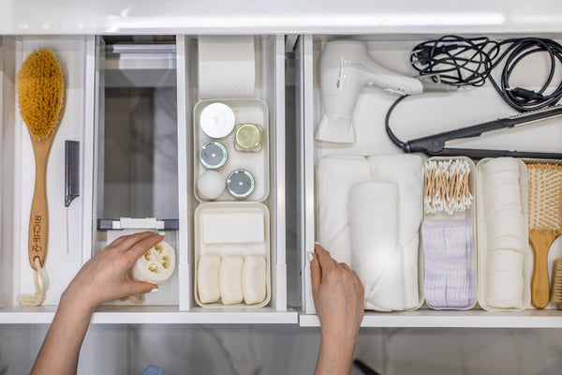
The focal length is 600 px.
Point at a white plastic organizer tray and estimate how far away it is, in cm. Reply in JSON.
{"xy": [231, 237], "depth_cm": 95.7}
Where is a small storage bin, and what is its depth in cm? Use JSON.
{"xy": [452, 218], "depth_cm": 94.9}
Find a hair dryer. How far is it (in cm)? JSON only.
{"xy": [351, 80], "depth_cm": 94.1}
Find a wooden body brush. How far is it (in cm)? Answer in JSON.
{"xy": [42, 136], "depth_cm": 96.0}
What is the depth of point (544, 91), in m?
0.996
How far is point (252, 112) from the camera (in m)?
0.999
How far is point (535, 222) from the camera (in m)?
0.955
